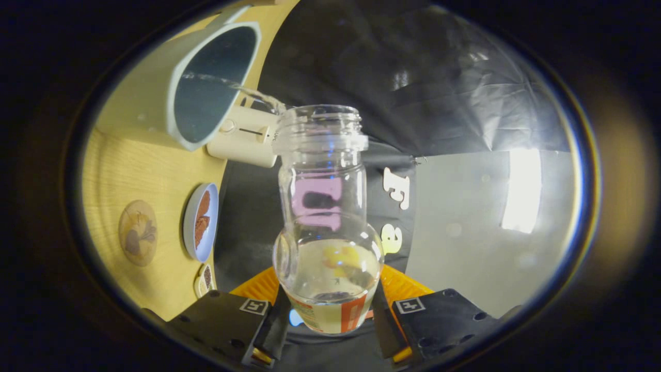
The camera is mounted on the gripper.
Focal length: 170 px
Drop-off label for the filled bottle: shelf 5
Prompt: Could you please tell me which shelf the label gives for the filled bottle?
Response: The label gives shelf 5.

Prompt: The bottle at (324, 217) — depth? (Unit: cm)
Response: 8.0

Prompt: Who's farther from the camera here, the spot at (413, 152) or the spot at (424, 92)?
Response: spot at (413, 152)

Prompt: Which has the larger depth value, the spot at (313, 246) or the spot at (419, 217)?
Response: spot at (419, 217)

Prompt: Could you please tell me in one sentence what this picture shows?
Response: Water is being poured from a pale container into a clear bottle held between the jaws of a gripper.

Prompt: Compute the norm of the vector from the bottle at (324, 217) to the spot at (424, 92). (Unit: cm)
Response: 96.9

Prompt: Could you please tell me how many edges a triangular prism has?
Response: Nine edges

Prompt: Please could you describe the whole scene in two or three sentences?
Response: In this wide fisheye view, a gripper with black and orange parts holds a clear bottle while a pale container pours water towards its open top. A light wooden surface on the left holds a round brown item and a bowl with something reddish inside. Shiny black sheeting and some letter shapes can be seen behind the bottle, with a grey area on the right.

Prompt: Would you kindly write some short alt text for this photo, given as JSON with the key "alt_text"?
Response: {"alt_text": "A fisheye view of water being poured into a clear bottle held by a gripper"}

